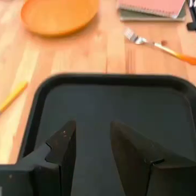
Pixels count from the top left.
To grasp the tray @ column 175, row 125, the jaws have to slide right.
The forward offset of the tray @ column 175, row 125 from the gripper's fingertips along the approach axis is 0.212 metres.
